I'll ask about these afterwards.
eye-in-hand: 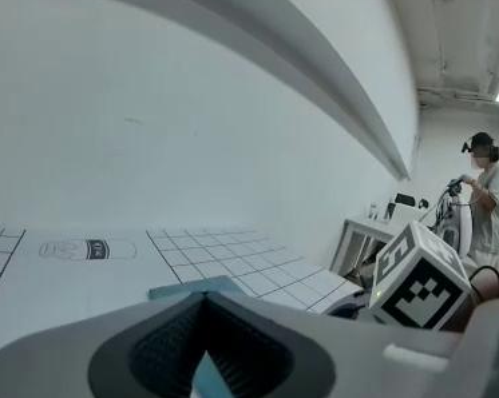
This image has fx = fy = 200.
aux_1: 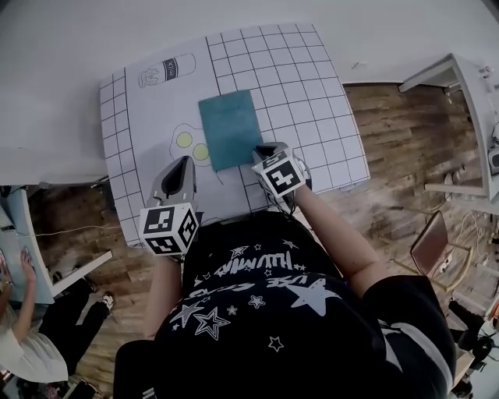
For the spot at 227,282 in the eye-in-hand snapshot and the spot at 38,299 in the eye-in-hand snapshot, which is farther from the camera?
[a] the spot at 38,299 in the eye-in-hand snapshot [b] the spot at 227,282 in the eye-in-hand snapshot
b
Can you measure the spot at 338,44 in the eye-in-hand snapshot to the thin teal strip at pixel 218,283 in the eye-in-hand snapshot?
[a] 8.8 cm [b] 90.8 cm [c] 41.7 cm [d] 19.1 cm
b
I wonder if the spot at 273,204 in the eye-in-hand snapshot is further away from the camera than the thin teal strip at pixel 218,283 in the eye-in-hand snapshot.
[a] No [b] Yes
b
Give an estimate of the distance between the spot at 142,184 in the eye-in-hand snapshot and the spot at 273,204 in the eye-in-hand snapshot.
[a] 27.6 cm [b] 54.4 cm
b
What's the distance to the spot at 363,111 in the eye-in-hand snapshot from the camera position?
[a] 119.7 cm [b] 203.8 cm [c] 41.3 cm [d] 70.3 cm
a
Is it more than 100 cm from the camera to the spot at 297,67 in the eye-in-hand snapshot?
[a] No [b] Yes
a
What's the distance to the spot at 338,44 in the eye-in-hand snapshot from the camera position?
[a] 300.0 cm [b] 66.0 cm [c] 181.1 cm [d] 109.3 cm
b
